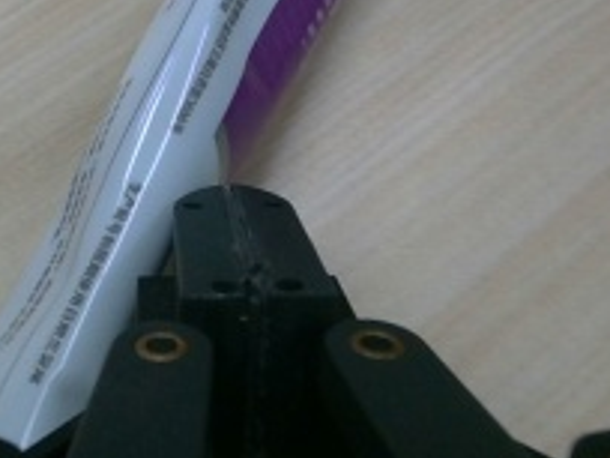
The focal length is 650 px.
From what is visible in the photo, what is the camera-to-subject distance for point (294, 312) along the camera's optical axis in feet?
0.255

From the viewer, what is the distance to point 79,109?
0.136 metres

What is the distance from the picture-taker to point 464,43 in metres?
0.148

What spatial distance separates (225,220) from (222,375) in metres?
0.025

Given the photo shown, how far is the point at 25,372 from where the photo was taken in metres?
0.087

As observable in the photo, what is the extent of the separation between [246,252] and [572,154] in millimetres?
83

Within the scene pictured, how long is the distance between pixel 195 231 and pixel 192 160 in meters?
0.016

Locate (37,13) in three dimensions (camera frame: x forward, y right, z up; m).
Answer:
(0.144, -0.063, 0.051)

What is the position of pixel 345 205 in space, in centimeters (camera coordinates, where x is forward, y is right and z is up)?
(13.3, 0.7, 0.5)

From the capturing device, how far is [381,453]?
0.198 feet

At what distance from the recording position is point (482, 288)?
0.129 meters

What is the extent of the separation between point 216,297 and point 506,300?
70 mm

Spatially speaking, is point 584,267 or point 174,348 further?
point 584,267

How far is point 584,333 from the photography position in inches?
5.03

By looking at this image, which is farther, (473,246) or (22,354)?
(473,246)

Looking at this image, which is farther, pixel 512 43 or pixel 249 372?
pixel 512 43

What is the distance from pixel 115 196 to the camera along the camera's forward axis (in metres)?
0.095

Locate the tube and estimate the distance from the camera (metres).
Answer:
[201, 136], 0.102 metres
